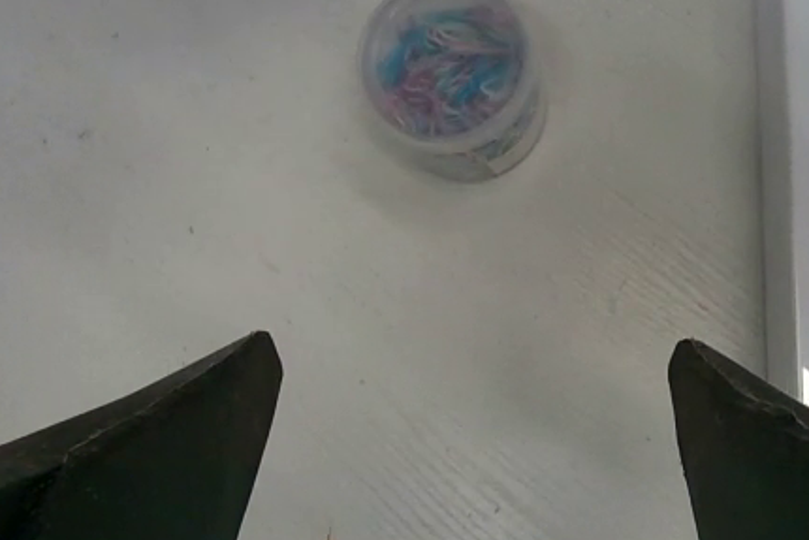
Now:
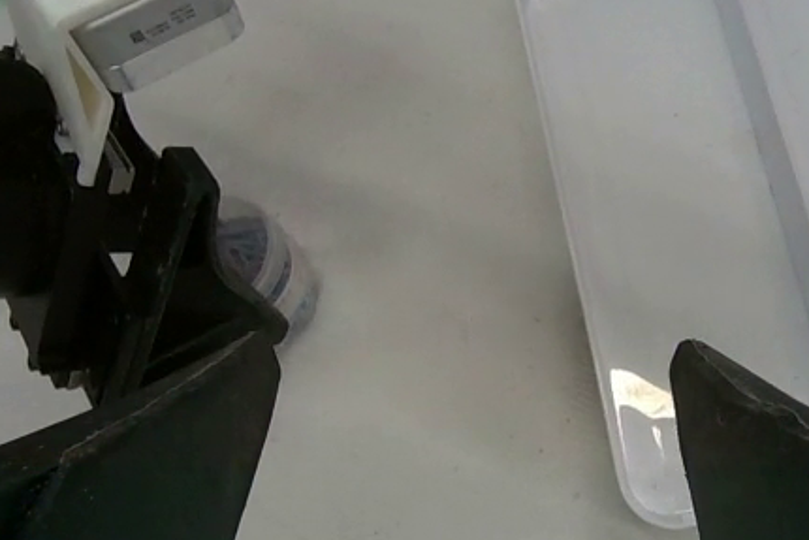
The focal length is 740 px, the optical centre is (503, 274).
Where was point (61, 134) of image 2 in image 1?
moved
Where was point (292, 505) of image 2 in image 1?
[375, 461]
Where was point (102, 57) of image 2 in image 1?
moved
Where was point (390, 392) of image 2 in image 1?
[510, 355]
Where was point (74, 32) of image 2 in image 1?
moved
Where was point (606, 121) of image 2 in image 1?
out of view
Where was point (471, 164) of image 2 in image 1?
[654, 91]
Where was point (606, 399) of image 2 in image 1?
hidden
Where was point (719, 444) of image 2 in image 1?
on the gripper
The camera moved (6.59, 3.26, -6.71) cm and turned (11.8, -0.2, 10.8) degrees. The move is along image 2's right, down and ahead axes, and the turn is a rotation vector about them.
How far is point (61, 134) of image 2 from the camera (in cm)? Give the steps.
In image 1: it moved, so can't triangulate
Estimated depth ≈ 21.1 cm
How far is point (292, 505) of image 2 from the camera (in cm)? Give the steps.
In image 1: (375, 461)
Lens distortion: small
Without the rotation = (375, 461) rotated by (-11.8, 0.2, -10.8) degrees = (423, 657)
Parallax in y = 657 - 505 = 152 px
Pixels from centre = 657 - 274 = 383 px
Depth = (focal length * move down - pixels from centre * move ahead) / parallax = (740 * 3.26 - 383 * (-6.71)) / 152 = (2412.4 - (-2569.93)) / 152 = 4982.33 / 152 = 32.8 cm
